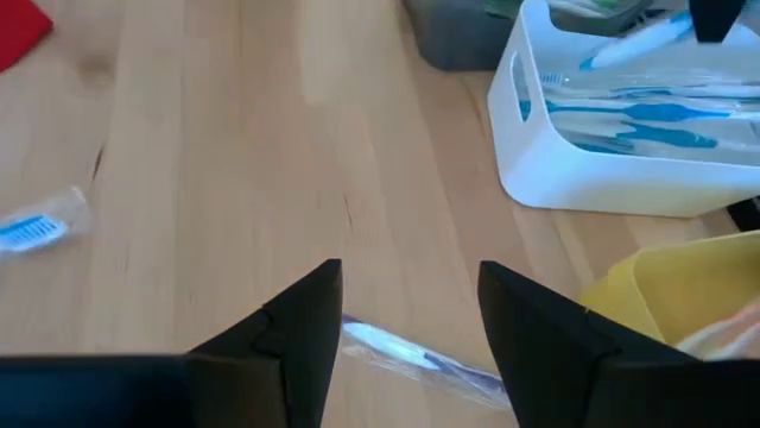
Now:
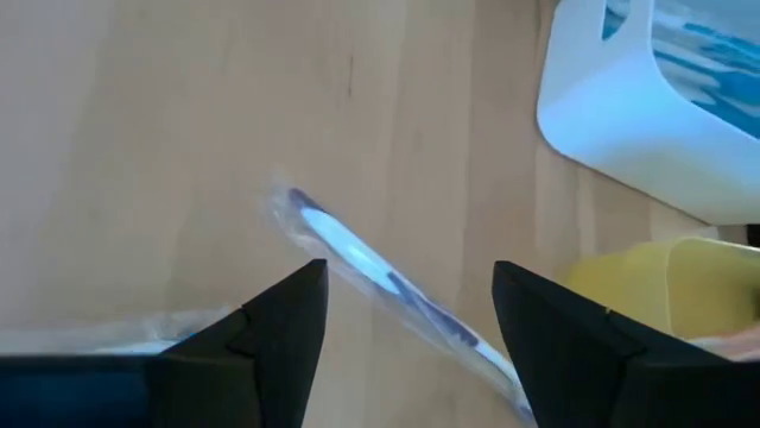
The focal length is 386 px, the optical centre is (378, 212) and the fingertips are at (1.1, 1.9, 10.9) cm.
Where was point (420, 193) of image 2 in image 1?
[429, 279]
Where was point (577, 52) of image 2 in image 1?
[511, 134]
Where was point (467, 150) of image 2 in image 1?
[455, 231]
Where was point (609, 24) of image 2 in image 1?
[524, 109]
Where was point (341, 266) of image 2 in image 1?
[386, 361]
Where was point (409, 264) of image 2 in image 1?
[439, 340]
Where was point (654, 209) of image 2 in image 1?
[631, 223]
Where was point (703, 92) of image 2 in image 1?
[622, 123]
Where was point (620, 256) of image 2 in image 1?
[605, 280]
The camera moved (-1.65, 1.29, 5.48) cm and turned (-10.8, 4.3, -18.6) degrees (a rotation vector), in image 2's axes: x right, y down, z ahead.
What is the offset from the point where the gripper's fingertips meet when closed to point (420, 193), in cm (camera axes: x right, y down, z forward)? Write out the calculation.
Match in image 1: (429, 279)
Lens distortion: small
Without the rotation = (429, 279) rotated by (10.8, -4.3, 18.6) degrees = (388, 214)
Parallax in x = 388 - 420 = -32 px
Pixels from centre = 388 - 378 = 10 px
Depth = (focal length * move right - pixels from centre * move ahead) / parallax = (386 * (-1.65) - 10 * 5.48) / (-32) = (-636.9 - 54.8) / (-32) = -691.7 / (-32) = 21.6 cm
Right of the camera = (x - centre x) * depth / focal length = (420 - 378) * 21.6 / 386 = 2.4 cm
Down from the camera = (y - centre y) * depth / focal length = (193 - 212) * 21.6 / 386 = -1.1 cm
Offset = (right, down, depth) - fingertips = (2.4, -1.1, 21.6) - (1.1, 1.9, 10.9) = (1.3, -3.0, 10.7) cm
Between the fingers? no
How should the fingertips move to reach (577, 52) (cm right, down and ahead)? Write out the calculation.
Match in image 1: (511, 134)
Lens distortion: small
Without the rotation = (511, 134) rotated by (10.8, -4.3, 18.6) degrees = (515, 103)
Parallax in x = 515 - 577 = -62 px
Pixels from centre = 515 - 378 = 137 px
Depth = (focal length * move right - pixels from centre * move ahead) / parallax = (386 * (-1.65) - 137 * 5.48) / (-62) = (-636.9 - 750.76) / (-62) = -1387.66 / (-62) = 22.4 cm
Right of the camera: about 11.7 cm
Down from the camera: about -9.3 cm
Offset = (right, down, depth) - fingertips = (11.7, -9.3, 22.4) - (1.1, 1.9, 10.9) = (10.6, -11.2, 11.5) cm
Between the fingers? no
